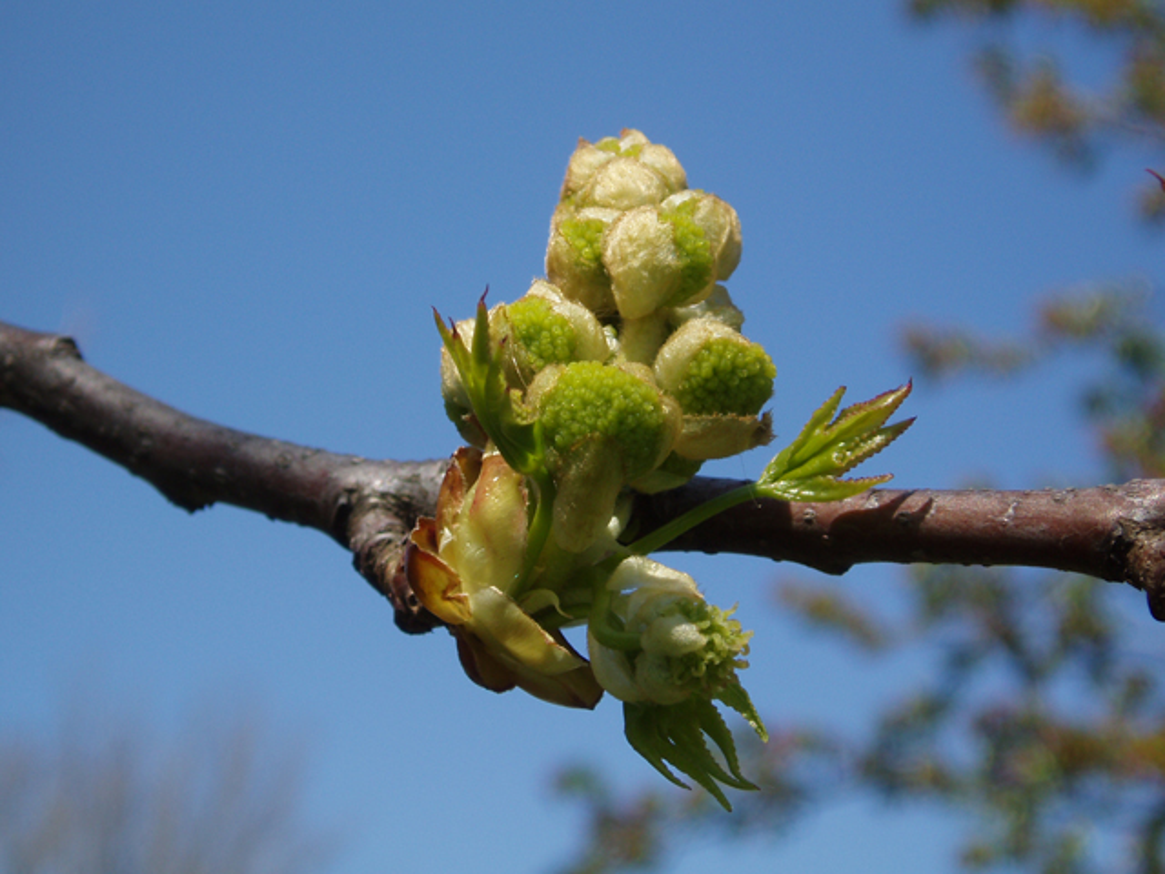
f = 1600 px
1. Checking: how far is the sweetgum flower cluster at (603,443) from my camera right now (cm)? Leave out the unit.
8.0
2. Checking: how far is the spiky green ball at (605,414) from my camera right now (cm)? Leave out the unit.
8.0
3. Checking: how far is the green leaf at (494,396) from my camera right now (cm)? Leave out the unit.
8.0
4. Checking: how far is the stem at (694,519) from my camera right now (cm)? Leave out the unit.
8.8
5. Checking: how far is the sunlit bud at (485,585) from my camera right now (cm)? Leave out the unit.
8.3
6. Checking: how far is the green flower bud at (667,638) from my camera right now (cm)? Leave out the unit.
8.0
